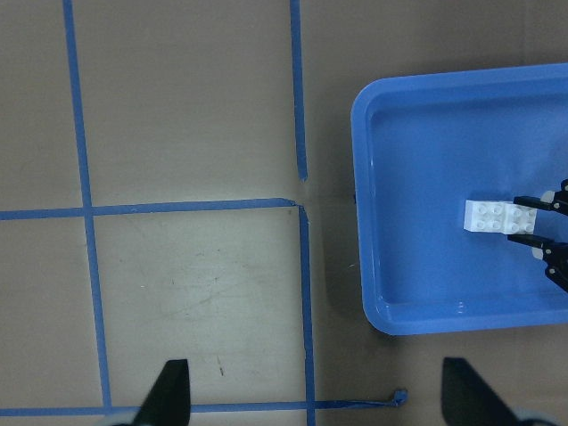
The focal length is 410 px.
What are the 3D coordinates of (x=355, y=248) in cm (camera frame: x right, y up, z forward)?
(7.9, -3.9, 45.9)

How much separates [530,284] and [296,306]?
262 millimetres

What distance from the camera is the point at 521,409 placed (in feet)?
1.554

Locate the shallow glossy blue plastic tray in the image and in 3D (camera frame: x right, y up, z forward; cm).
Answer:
[417,159], at (14.4, 5.7, 44.4)

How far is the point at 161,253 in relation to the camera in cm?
46.7

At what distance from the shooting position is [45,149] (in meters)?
0.457

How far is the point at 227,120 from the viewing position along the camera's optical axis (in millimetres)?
447

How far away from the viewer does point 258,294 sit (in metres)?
0.469

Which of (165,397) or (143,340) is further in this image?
(143,340)

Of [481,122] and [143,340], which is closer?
[481,122]

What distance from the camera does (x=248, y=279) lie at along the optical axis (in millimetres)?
467

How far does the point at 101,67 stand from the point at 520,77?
1.416ft

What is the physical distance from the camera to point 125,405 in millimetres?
489

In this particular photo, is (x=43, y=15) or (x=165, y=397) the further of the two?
(x=43, y=15)

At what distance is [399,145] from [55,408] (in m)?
0.504

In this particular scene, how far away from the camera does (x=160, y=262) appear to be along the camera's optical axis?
46.8 centimetres

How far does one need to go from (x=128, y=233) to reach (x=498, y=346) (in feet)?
1.436

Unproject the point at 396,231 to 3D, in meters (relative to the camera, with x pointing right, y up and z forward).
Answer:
(0.124, -0.020, 0.454)
